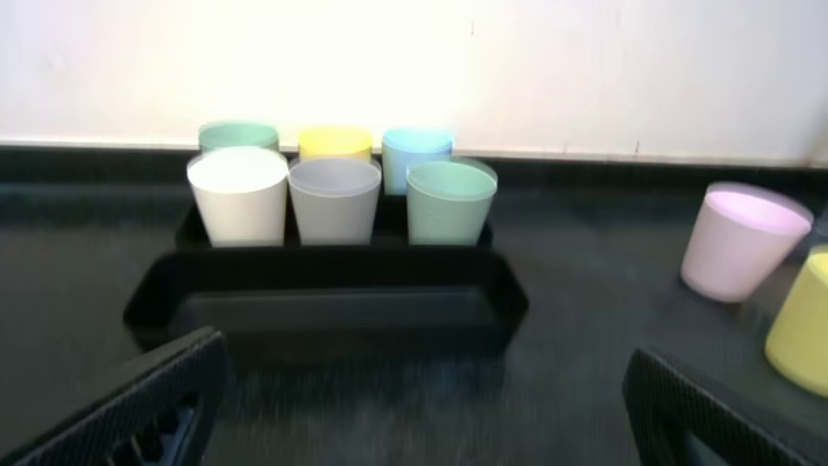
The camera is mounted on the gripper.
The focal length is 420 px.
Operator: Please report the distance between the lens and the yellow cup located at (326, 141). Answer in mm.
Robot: Somewhere near 411 mm.
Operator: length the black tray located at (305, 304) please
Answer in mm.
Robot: It's about 259 mm long.
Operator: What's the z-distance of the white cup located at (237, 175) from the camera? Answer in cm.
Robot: Close to 36.0 cm.
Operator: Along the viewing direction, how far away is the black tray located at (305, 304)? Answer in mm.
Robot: 328 mm or so.
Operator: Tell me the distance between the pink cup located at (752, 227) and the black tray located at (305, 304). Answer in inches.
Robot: Close to 14.0 in.
